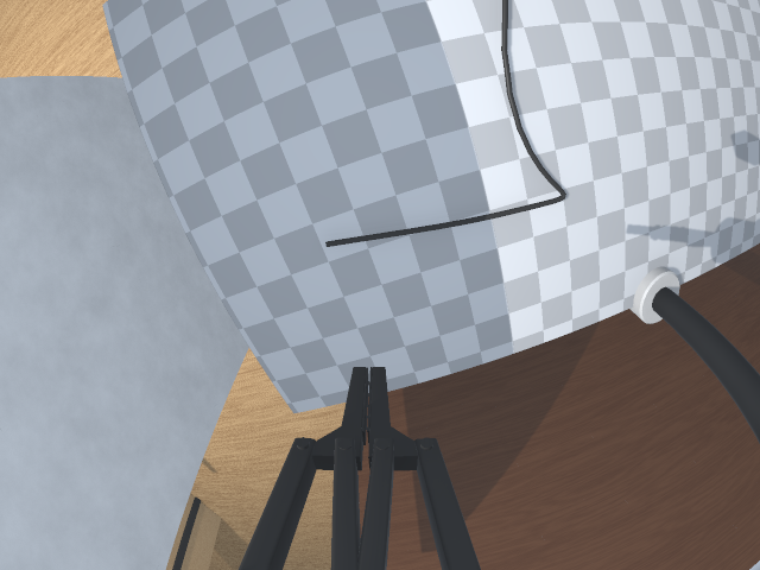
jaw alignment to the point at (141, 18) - 26cm to the left, then 26cm up.
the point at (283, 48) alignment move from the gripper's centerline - 9cm to the left, then 18cm up.
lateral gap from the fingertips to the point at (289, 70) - 9cm to the left.
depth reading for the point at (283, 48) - 28cm.
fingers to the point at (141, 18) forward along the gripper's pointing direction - 23cm.
